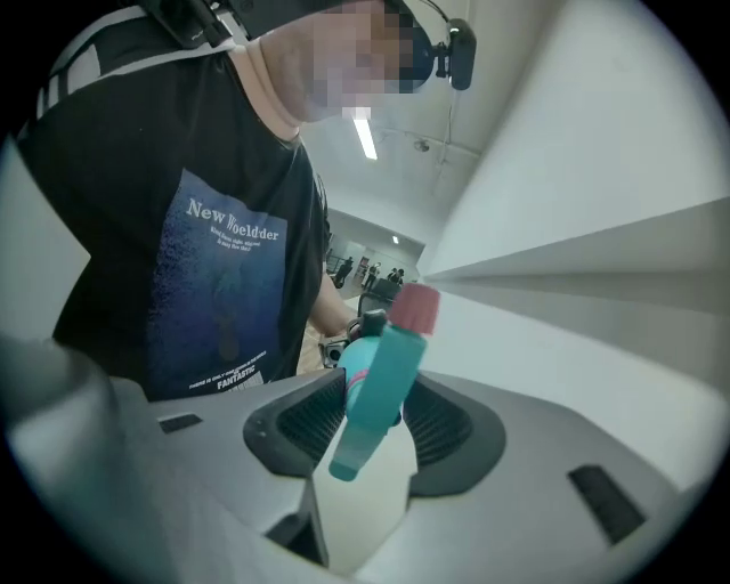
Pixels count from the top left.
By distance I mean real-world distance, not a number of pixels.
Measure how far point (311, 426) and point (359, 252) are from each other.
approximately 4.63 meters

Point (449, 192) is how far from point (345, 145)?
approximately 2.26 meters

Estimate the camera's range to point (497, 149).
approximately 0.89 meters

How far from the camera would you say point (345, 145) is?
approximately 2.86 meters

Depth to point (451, 195), please.
approximately 2.74 meters

What's the spatial distance between point (402, 181) and point (451, 195)?
approximately 1.07 meters

Which of the two, point (449, 192) or point (402, 181), is further from the camera?
point (402, 181)

Give me the range from the camera to point (311, 426).
approximately 0.08 meters

